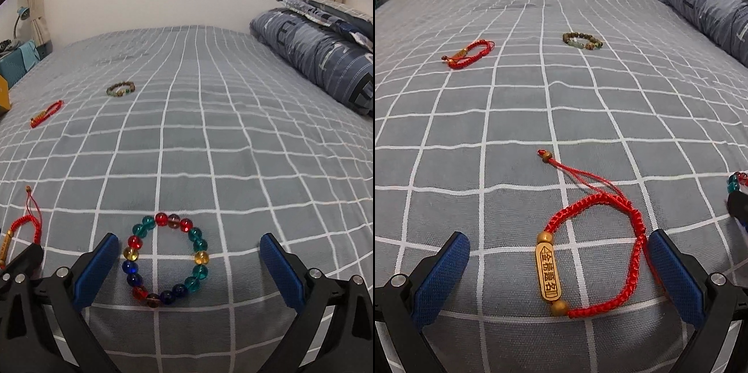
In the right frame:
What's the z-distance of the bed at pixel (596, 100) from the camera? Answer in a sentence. The camera depth at the bed at pixel (596, 100) is 18.1 centimetres.
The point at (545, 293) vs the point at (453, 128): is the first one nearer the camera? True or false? True
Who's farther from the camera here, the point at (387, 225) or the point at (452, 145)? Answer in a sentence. Between the point at (452, 145) and the point at (387, 225), the one that lies farther from the camera is the point at (452, 145).
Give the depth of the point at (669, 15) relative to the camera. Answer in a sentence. From the lens, the point at (669, 15) is about 63.6 centimetres away.
